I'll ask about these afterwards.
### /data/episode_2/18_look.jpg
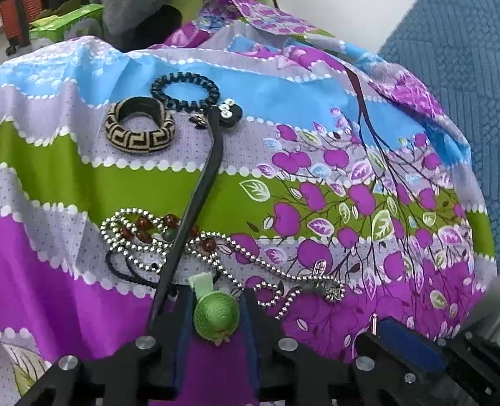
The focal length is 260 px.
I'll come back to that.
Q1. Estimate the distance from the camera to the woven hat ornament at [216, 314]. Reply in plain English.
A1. Estimated at 10.7cm.

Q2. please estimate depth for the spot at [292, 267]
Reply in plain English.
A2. The camera is 14.8cm from the spot at [292, 267].

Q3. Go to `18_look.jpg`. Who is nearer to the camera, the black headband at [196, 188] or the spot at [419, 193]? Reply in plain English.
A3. the black headband at [196, 188]

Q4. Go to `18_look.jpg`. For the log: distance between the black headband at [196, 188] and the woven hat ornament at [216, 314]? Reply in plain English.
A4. It's about 7.3cm.

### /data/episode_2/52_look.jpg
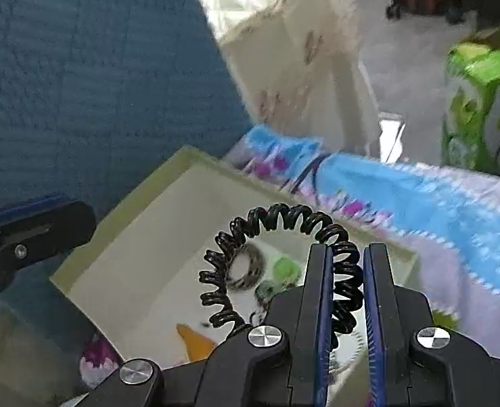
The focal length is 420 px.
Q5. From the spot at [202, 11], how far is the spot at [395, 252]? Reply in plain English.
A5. ~31.8cm

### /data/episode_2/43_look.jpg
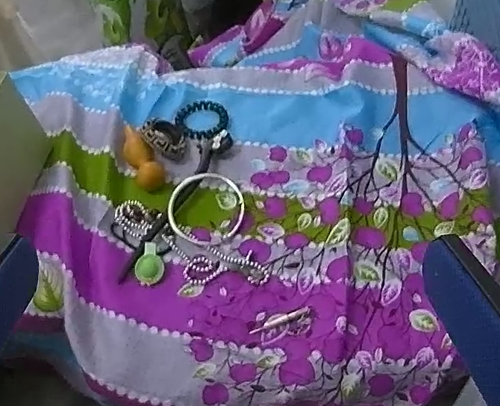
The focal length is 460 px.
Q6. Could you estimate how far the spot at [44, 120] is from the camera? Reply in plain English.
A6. The depth is 48.0cm.

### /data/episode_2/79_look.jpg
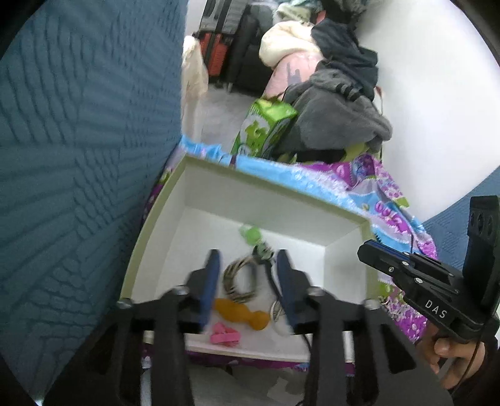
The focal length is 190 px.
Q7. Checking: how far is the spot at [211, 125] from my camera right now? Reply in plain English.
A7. Maybe 102.2cm.

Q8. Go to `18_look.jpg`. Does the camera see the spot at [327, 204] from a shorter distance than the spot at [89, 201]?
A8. no

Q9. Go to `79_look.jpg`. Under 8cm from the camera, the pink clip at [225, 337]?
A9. no

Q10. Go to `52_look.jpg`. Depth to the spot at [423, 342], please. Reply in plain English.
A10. Its depth is about 7.5cm.

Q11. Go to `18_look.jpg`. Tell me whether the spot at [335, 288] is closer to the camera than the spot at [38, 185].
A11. no

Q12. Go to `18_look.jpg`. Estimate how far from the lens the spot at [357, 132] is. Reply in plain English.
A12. 24.9cm or so.

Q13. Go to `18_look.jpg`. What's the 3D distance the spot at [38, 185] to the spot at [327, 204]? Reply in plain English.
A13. Close to 19.3cm.

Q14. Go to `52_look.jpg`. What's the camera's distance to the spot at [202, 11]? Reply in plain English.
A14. Roughly 40.7cm.

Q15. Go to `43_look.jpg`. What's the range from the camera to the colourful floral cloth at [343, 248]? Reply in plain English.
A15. Somewhere near 35.8cm.

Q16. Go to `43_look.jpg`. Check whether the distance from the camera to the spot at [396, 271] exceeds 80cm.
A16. no

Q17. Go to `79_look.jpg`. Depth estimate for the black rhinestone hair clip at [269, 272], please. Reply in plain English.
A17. Looks like 25.3cm.

